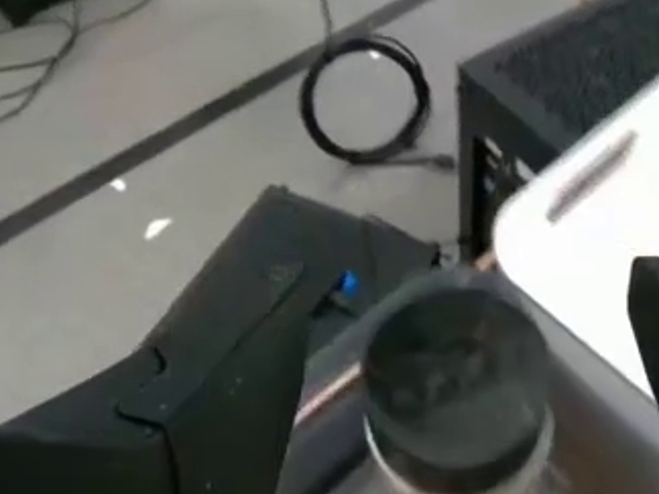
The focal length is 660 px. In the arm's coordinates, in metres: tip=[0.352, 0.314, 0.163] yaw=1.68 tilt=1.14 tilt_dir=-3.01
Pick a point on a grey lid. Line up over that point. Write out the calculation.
Grey lid: pixel (450, 377)
Spot straight below the gripper: (461, 405)
Error right in the picture ≈ -0.002 m
Error up in the picture ≈ 0.007 m
Picture right, in the arm's axes = (cos(yaw), sin(yaw)) = (cos(1.68), sin(1.68)) = (-0.109, 0.994)
Picture up, in the arm's axes = (-sin(yaw), cos(yaw)) = (-0.994, -0.109)
Move = error right * picture right + error up * picture up = -0.002 * (-0.109, 0.994) + 0.007 * (-0.994, -0.109) = (-0.007, -0.003) m
Goal = tip + move = (0.352, 0.314) + (-0.007, -0.003) = (0.345, 0.311) m
Length of the move = sqrt((-0.007)^2 + (-0.003)^2) = 0.008 m
Already lined up (within 0.02 m)? 0.008 < 0.02, so yes
